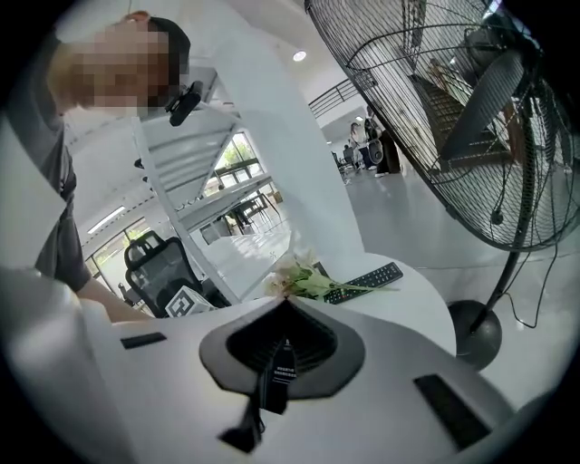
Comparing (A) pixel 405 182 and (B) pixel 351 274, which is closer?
(B) pixel 351 274

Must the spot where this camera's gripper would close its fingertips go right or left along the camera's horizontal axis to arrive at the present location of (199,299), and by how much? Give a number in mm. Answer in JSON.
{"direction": "left", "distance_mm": 170}

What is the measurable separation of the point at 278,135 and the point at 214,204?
389 mm

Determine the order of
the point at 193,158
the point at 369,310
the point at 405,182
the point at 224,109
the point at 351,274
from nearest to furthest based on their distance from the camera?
1. the point at 369,310
2. the point at 351,274
3. the point at 224,109
4. the point at 193,158
5. the point at 405,182

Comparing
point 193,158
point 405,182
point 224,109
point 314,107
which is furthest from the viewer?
point 314,107

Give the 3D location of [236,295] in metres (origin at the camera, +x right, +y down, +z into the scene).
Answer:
(-0.211, 0.256, 0.480)

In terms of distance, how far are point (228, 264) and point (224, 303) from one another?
361mm

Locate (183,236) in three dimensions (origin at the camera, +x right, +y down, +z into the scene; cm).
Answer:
(-35.2, 2.0, 38.2)

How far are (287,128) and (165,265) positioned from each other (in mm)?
1097

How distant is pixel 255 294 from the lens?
52.0cm

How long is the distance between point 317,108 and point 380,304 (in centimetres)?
625.7

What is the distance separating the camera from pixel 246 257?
94.0 centimetres

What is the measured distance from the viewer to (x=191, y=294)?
0.21m

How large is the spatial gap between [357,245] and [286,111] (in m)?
0.71

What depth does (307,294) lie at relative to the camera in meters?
0.29

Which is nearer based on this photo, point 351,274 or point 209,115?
point 351,274

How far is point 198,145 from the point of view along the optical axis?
72.2 cm

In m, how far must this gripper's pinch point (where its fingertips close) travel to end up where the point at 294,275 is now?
0.21

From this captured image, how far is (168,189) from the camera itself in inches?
39.50

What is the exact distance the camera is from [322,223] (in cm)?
60.9

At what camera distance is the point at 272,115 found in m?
0.45

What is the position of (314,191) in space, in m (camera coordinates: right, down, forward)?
(0.103, -0.162, 0.560)

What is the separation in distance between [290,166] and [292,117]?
0.20 metres

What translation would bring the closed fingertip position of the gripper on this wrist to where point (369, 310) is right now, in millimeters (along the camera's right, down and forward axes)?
(150, 93, 100)

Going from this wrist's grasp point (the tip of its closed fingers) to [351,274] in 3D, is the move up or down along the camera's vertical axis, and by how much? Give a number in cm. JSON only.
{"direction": "down", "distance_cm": 5.3}

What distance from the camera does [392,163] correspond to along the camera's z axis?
2268mm
